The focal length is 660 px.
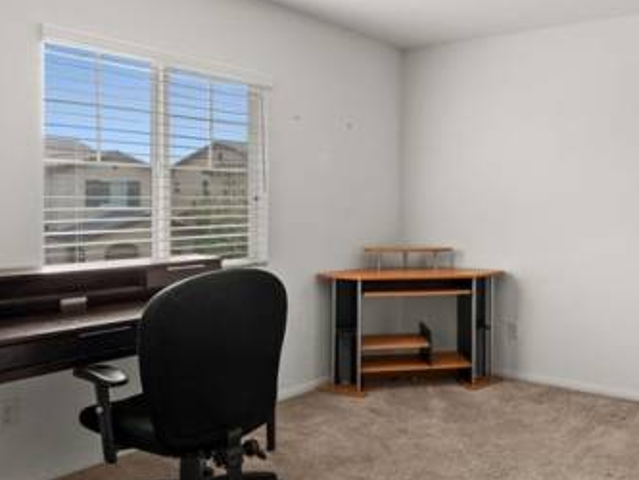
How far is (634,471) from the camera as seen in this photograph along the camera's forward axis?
2968 mm

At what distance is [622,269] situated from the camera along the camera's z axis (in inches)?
161

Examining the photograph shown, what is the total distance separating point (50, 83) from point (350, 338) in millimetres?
2374

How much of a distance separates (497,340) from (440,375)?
502 millimetres

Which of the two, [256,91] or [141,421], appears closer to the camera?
[141,421]

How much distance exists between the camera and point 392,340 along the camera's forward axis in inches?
190

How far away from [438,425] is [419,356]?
1.11 metres

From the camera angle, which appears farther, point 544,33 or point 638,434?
point 544,33

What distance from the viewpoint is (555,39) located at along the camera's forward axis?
14.2 ft

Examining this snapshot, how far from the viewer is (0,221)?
3211 mm

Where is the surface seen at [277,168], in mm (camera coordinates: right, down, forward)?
(-236, -474, 4381)

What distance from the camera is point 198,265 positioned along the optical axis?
3.70m

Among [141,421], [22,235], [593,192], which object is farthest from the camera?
[593,192]

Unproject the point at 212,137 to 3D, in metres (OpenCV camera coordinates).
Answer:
(-0.59, -0.61, 4.06)

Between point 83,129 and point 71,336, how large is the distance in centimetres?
117

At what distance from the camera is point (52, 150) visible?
338cm

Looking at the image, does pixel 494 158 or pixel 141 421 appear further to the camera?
pixel 494 158

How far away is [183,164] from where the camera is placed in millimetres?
3923

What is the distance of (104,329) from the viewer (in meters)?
2.85

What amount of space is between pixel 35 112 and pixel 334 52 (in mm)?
2109

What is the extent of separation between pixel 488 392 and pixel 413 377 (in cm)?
58

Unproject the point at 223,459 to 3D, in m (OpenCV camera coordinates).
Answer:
(-0.33, 0.83, 2.69)

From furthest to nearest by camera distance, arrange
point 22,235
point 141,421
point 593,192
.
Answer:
point 593,192 → point 22,235 → point 141,421
